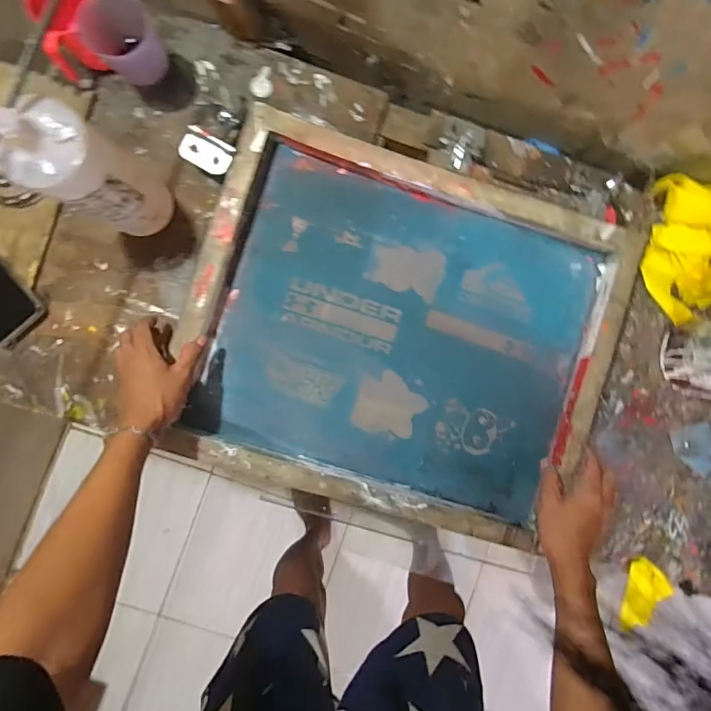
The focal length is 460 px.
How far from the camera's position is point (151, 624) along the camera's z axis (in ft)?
4.067

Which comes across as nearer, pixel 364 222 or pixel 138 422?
pixel 138 422

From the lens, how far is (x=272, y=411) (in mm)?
636

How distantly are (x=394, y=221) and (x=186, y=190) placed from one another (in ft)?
0.912

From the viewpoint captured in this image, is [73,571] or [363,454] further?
[363,454]

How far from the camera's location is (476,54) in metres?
0.533

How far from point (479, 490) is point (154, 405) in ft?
1.399

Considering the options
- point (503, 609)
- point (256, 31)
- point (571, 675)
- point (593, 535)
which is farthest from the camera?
point (503, 609)

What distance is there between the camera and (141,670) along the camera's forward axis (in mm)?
1225

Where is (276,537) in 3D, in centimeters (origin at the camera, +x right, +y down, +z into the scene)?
(-20.3, 47.9, 126.2)

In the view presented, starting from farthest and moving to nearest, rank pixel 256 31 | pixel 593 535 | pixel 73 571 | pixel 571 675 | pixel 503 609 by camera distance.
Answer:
pixel 503 609
pixel 256 31
pixel 593 535
pixel 571 675
pixel 73 571

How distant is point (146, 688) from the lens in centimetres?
122.1

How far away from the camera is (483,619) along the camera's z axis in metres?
1.215

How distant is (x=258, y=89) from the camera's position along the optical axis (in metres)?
0.623

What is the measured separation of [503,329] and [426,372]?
12.6 centimetres

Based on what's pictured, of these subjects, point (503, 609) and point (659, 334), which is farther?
point (503, 609)

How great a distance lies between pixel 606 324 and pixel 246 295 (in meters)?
0.485

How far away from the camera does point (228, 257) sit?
23.61 inches

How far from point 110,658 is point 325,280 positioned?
1.169 meters

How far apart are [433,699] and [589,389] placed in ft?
1.479

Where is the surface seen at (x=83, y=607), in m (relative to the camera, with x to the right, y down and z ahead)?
(-0.208, 0.193, 0.384)

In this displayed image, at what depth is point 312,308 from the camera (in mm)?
629

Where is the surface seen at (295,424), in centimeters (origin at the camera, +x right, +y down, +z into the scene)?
(-7.8, 9.1, 63.2)
